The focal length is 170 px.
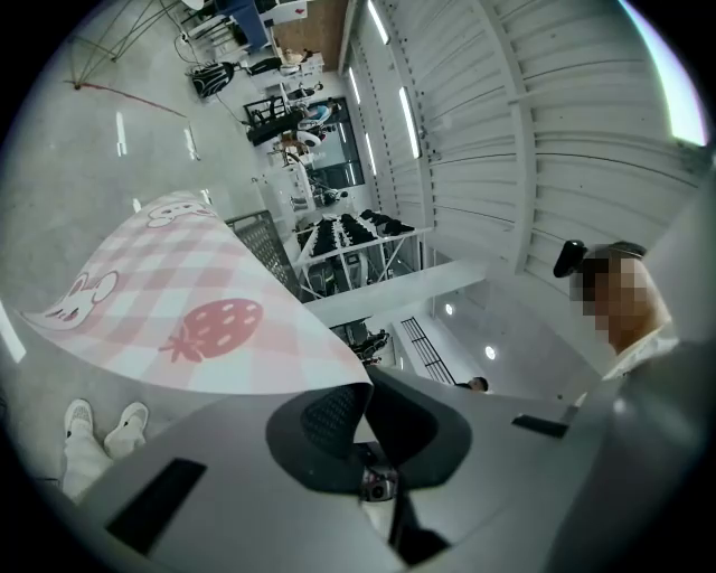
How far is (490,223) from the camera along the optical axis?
1.816 m

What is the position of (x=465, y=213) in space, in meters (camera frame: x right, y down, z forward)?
(1.575, -1.073, 2.154)

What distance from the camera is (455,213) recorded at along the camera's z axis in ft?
7.694

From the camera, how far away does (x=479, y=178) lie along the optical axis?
168.1 cm

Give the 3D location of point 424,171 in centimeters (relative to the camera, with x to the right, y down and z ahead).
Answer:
(110.7, -195.0, 246.8)

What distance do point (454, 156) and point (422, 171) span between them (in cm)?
68.2

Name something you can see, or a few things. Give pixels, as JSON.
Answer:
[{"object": "cloth", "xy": [190, 313]}]

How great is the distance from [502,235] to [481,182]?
0.726m

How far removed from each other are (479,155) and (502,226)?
3.095 ft

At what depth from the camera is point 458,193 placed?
2.136 metres

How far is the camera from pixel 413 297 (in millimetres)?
1627

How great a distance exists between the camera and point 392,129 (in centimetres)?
280.4

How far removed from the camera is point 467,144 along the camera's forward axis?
157.8cm

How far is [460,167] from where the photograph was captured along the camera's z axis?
73.69 inches
